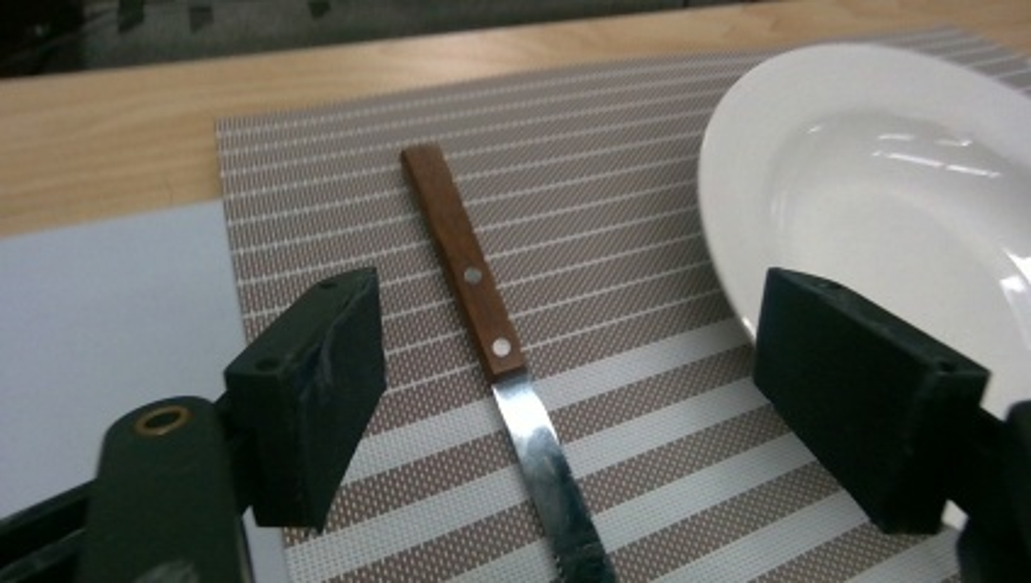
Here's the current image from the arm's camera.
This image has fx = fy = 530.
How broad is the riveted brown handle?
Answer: 15mm.
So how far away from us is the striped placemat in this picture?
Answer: 236mm.
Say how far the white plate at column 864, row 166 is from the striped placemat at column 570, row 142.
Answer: 133mm.
